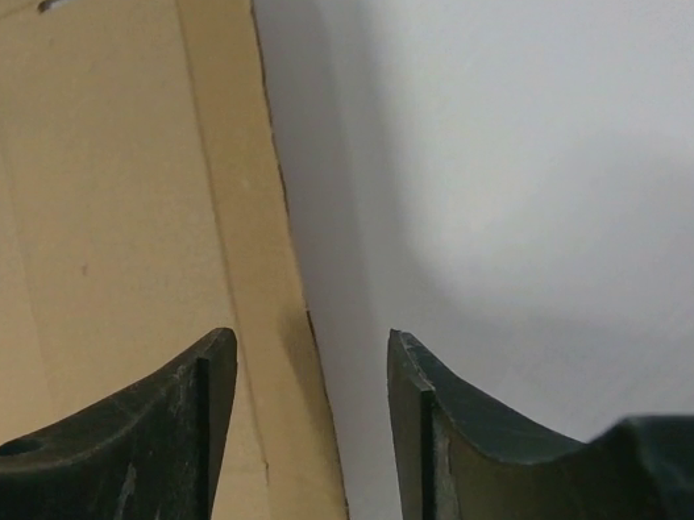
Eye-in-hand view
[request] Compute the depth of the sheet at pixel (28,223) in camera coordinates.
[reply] About 0.219 m.
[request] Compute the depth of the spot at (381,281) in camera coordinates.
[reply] About 0.186 m.
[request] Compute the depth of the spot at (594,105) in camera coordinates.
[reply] About 0.167 m.
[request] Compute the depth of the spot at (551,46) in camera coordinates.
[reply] About 0.169 m.
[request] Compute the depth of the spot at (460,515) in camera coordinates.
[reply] About 0.069 m.
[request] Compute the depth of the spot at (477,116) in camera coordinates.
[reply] About 0.175 m.
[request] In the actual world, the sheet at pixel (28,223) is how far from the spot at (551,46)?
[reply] About 0.197 m.
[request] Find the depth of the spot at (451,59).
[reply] About 0.176 m.
